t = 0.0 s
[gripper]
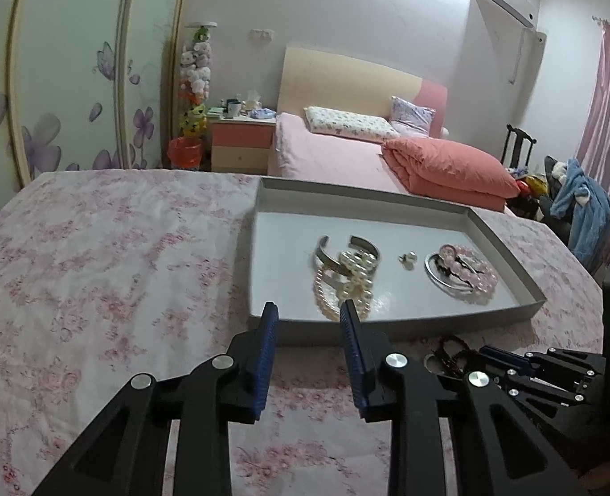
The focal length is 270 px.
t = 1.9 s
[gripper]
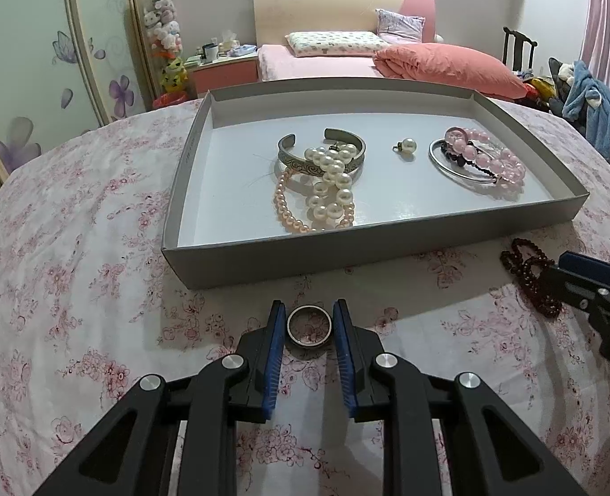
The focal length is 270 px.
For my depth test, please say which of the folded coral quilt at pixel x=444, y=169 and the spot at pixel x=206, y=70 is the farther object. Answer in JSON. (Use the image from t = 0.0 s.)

{"value": "spot at pixel x=206, y=70"}

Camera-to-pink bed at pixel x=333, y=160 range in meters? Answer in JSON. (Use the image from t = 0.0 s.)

{"value_m": 1.38}

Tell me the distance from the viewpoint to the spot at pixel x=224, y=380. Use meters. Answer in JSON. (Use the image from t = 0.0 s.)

{"value_m": 0.07}

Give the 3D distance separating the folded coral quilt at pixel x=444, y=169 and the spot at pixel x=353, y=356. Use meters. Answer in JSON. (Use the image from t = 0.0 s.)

{"value_m": 1.28}

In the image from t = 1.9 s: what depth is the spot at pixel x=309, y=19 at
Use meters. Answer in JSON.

{"value_m": 1.49}

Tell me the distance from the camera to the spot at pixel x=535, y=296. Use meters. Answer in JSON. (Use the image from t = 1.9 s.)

{"value_m": 0.12}

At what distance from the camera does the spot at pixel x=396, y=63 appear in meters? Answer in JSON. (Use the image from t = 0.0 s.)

{"value_m": 1.84}

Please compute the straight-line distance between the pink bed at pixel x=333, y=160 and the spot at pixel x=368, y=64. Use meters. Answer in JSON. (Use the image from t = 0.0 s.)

{"value_m": 1.15}

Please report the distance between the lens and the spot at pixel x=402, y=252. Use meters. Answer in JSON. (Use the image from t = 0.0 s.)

{"value_m": 0.31}

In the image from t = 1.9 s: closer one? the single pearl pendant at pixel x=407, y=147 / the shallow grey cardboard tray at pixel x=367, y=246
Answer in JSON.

{"value": "shallow grey cardboard tray"}

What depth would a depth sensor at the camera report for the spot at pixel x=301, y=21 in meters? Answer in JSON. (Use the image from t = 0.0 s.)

{"value_m": 1.57}

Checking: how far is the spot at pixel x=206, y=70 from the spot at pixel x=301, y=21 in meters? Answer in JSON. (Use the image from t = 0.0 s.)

{"value_m": 0.82}

